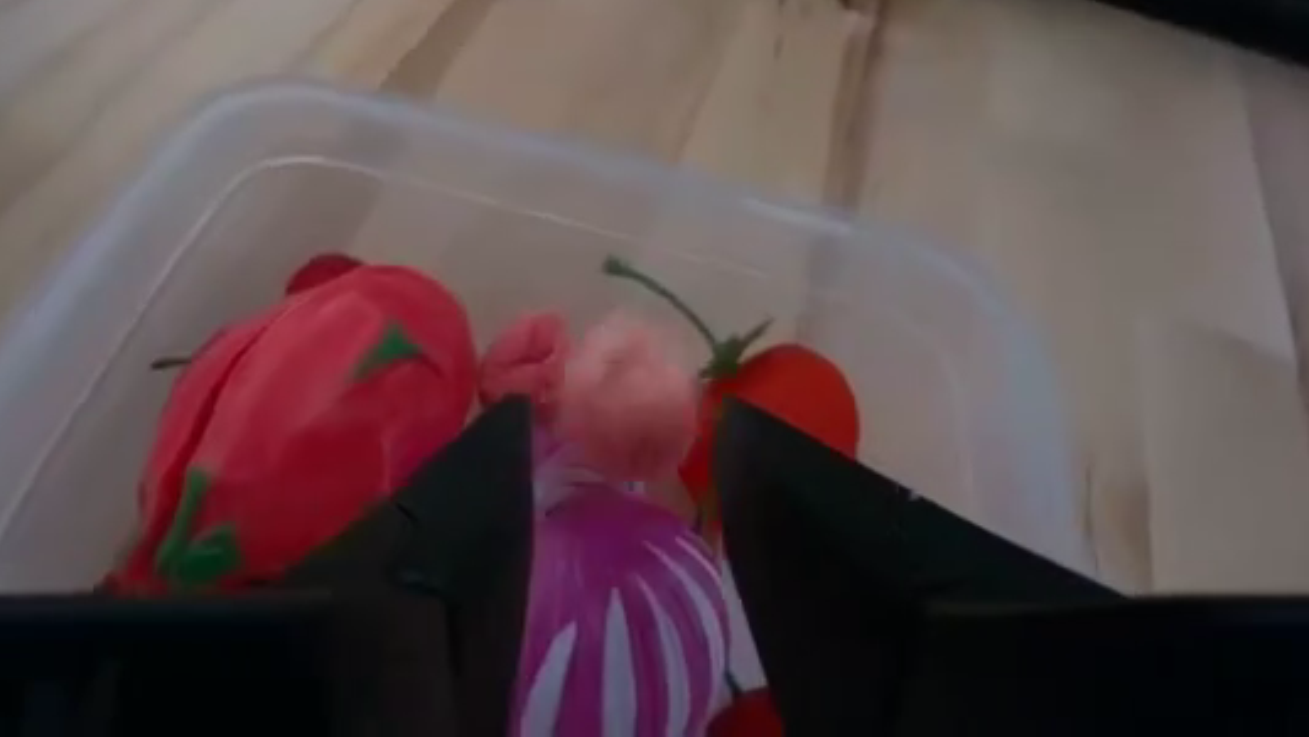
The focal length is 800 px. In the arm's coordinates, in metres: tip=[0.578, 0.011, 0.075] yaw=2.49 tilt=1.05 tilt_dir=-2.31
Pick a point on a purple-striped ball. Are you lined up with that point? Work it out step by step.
Purple-striped ball: pixel (620, 615)
Where the gripper would land if it went straight down: (593, 512)
Gap right in the picture ≈ 0.003 m
Gap up in the picture ≈ -0.017 m
Picture right, in the arm's axes = (cos(yaw), sin(yaw)) = (cos(2.49), sin(2.49)) = (-0.795, 0.606)
Picture up, in the arm's axes = (-sin(yaw), cos(yaw)) = (-0.606, -0.795)
Move = gap right · picture right + gap up · picture up = 0.003 · (-0.795, 0.606) + (-0.017) · (-0.606, -0.795) = (0.008, 0.015) m
Target = tip + move = (0.578, 0.011) + (0.008, 0.015) = (0.586, 0.026) m
Length of the move = √(0.008² + 0.015²) = 0.017 m
Lined up (within 0.02 m)? 0.017 < 0.02, so yes
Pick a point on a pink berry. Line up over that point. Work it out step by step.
Pink berry: pixel (620, 396)
Where the gripper would land if it went straight down: (593, 512)
Gap right in the picture ≈ 0.005 m
Gap up in the picture ≈ 0.023 m
Picture right, in the arm's axes = (cos(yaw), sin(yaw)) = (cos(2.49), sin(2.49)) = (-0.795, 0.606)
Picture up, in the arm's axes = (-sin(yaw), cos(yaw)) = (-0.606, -0.795)
Move = gap right · picture right + gap up · picture up = 0.005 · (-0.795, 0.606) + 0.023 · (-0.606, -0.795) = (-0.018, -0.015) m
Target = tip + move = (0.578, 0.011) + (-0.018, -0.015) = (0.560, -0.004) m
Length of the move = √((-0.018)² + (-0.015)²) = 0.023 m
Lined up already (within 0.02 m)? 0.023 ≥ 0.02, so no
